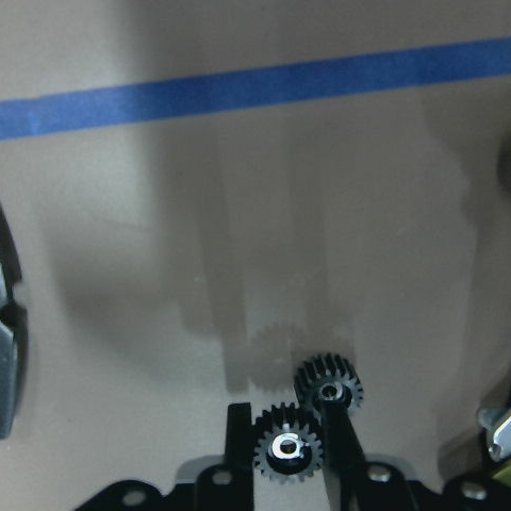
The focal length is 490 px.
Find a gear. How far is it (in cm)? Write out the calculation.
Position in the image: (326, 378)
Opposite edges: (296, 393), (357, 377)
Apparent size = sqrt((357 - 296)^2 + (393 - 377)^2) = 63 px
Real size ≈ 2.1 cm
Distance from the camera = focal length * real size / apparent size = 490 * 2.1 / 63 = 16.3 cm
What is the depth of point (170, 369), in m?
0.166
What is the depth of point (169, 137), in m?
0.139
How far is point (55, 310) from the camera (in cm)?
15.5
